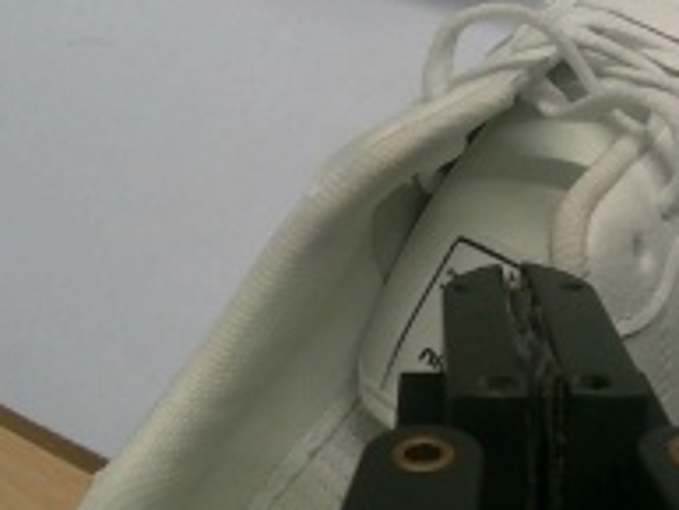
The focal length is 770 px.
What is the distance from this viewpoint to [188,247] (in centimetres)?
26.4

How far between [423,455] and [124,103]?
0.256 m

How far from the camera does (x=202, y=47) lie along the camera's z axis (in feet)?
1.007

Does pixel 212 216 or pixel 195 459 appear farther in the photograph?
pixel 212 216

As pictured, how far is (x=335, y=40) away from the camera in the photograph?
0.969 feet

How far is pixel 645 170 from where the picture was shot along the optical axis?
0.147 m

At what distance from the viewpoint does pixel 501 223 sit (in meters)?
0.155

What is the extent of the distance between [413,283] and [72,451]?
0.132 meters

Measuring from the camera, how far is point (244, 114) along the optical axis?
0.287m

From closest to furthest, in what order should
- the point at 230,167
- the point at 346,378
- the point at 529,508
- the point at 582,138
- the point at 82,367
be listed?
the point at 529,508 < the point at 582,138 < the point at 346,378 < the point at 82,367 < the point at 230,167

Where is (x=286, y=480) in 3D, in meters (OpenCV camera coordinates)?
(-0.011, 0.050, 0.170)

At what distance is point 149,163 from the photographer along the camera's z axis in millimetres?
285

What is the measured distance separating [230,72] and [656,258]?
0.198 meters

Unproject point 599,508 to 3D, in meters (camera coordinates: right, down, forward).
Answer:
(0.026, 0.026, 0.073)

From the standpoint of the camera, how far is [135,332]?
0.252 meters

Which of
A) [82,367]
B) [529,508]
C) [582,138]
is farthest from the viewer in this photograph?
[82,367]

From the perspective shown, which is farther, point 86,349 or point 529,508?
point 86,349

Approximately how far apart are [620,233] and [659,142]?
26 millimetres

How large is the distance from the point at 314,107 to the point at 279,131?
0.62 inches

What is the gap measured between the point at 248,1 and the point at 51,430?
0.177 meters

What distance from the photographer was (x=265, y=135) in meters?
0.280

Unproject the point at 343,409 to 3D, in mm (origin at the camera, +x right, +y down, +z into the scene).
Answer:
(1, 35, 174)

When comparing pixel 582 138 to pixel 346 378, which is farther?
pixel 346 378
